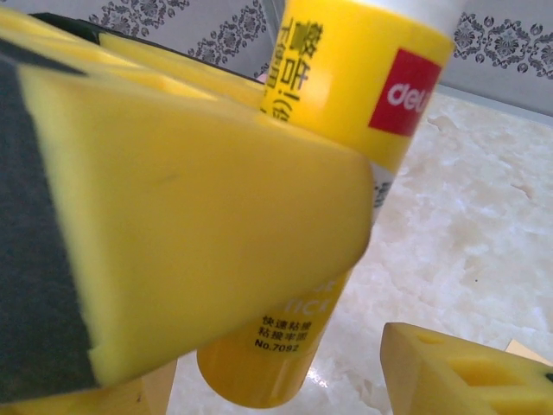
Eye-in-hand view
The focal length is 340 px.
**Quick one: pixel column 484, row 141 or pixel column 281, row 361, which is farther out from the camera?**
Pixel column 484, row 141.

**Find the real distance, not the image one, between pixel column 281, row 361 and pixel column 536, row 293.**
Approximately 410 millimetres.

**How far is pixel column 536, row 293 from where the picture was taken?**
Approximately 359 millimetres.

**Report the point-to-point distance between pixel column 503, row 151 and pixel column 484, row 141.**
Approximately 29 millimetres.

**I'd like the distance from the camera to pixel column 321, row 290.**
Approximately 56 millimetres.

